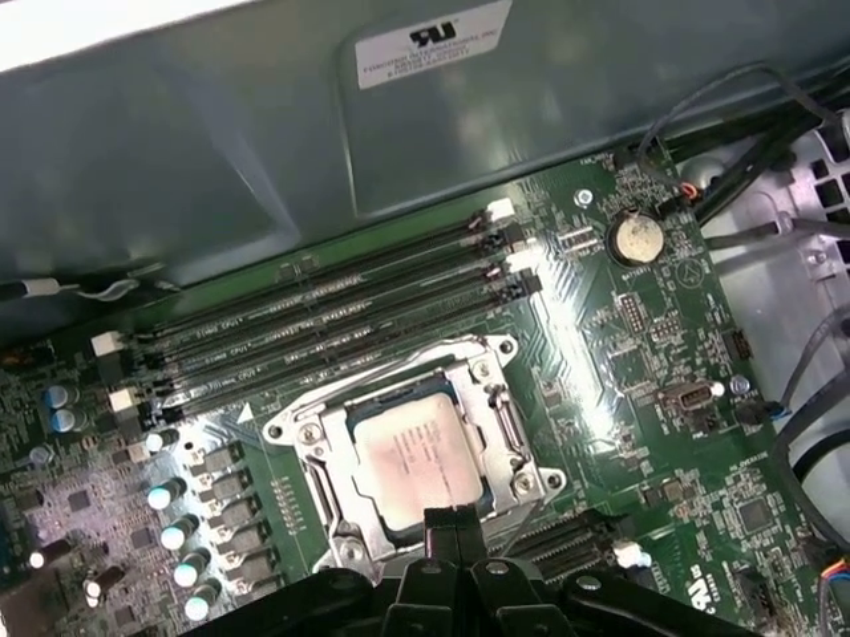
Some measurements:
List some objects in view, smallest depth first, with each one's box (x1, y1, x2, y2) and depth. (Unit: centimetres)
1. silver screw: [576, 576, 602, 592], 10.5 cm
2. cylindrical capacitor: [84, 565, 125, 599], 17.9 cm
3. cylindrical capacitor: [29, 539, 72, 569], 18.1 cm
4. cylindrical capacitor: [185, 579, 220, 621], 18.4 cm
5. cylindrical capacitor: [50, 407, 88, 434], 18.4 cm
6. cylindrical capacitor: [174, 549, 210, 588], 18.4 cm
7. cylindrical capacitor: [42, 385, 80, 410], 18.4 cm
8. cylindrical capacitor: [161, 515, 198, 551], 18.5 cm
9. cylindrical capacitor: [147, 478, 186, 511], 18.6 cm
10. cylindrical capacitor: [145, 429, 179, 454], 18.7 cm
11. green motherboard: [0, 154, 817, 636], 19.2 cm
12. black memory slot: [162, 272, 541, 422], 19.4 cm
13. silver screw: [299, 423, 323, 445], 19.4 cm
14. black memory slot: [163, 247, 481, 365], 19.7 cm
15. black memory slot: [171, 265, 491, 391], 20.4 cm
16. silver screw: [729, 374, 752, 395], 21.4 cm
17. silver screw: [574, 188, 594, 208], 21.5 cm

